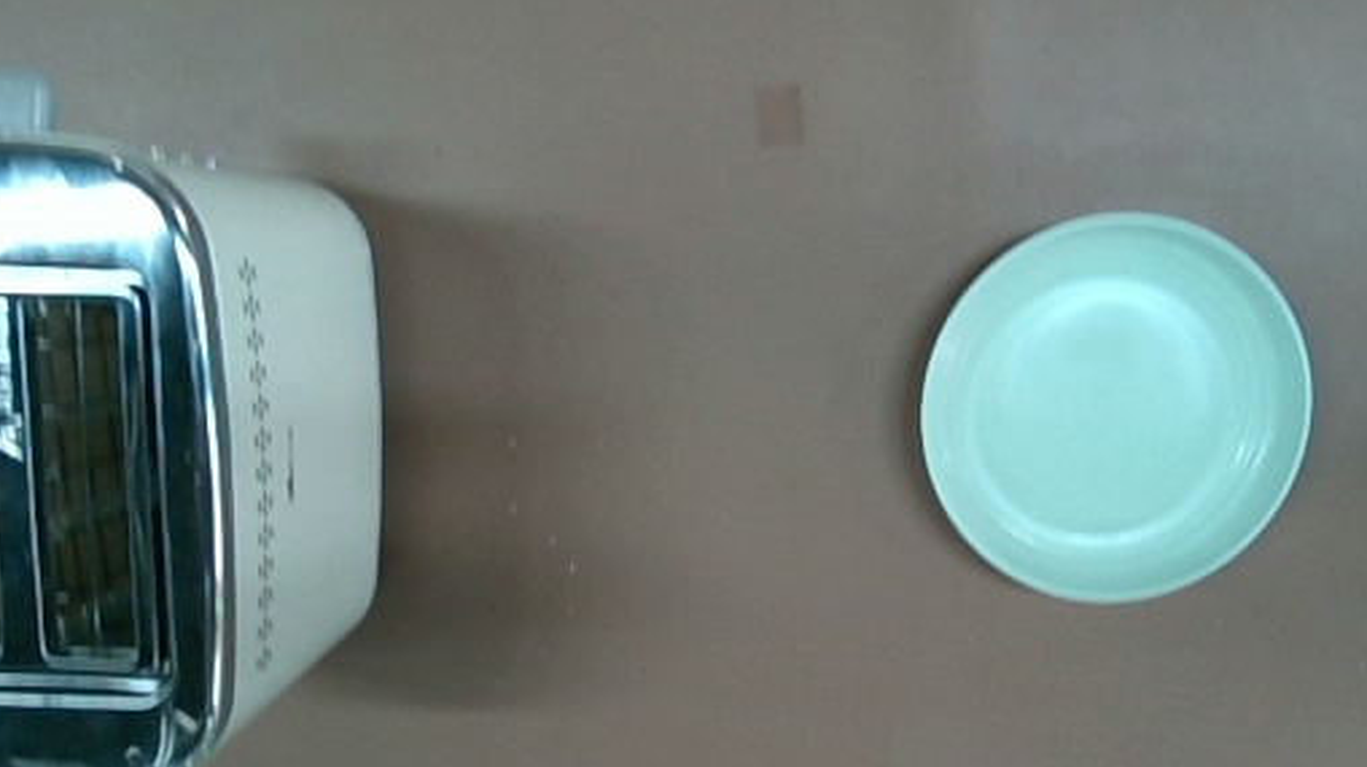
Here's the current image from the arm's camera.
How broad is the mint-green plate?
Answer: Just about 8 inches.
